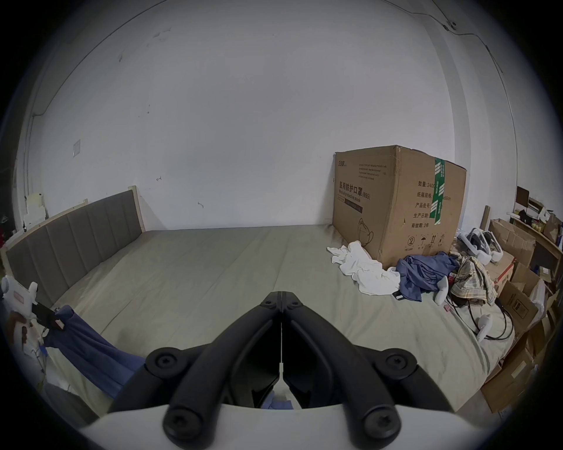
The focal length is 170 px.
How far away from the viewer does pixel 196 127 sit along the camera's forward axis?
89.7 cm

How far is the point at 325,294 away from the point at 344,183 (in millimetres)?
650

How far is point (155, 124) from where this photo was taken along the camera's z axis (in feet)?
2.778

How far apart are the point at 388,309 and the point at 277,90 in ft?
4.138

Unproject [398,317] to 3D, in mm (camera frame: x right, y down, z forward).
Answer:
(355, 277, 372)

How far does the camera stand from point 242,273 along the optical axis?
0.627m

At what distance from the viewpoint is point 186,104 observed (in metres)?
0.824

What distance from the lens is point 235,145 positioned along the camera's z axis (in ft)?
3.160

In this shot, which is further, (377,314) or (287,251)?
(287,251)

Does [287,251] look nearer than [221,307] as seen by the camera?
No

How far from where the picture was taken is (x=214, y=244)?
0.867 meters

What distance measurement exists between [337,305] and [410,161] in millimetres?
547

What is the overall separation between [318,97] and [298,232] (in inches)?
35.73

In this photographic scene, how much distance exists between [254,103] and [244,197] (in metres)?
0.635

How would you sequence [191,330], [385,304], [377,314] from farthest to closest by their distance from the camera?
[385,304]
[377,314]
[191,330]

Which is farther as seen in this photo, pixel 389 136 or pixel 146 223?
pixel 146 223

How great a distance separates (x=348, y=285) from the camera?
54.0cm

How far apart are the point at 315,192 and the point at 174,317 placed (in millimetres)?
1033

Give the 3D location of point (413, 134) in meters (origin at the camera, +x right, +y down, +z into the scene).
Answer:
(1.085, -0.749, 0.940)

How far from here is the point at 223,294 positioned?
509mm

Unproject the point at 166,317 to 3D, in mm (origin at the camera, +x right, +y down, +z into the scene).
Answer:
(-351, 283, 382)

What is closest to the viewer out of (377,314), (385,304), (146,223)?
(377,314)

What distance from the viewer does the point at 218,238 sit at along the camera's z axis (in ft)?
3.120
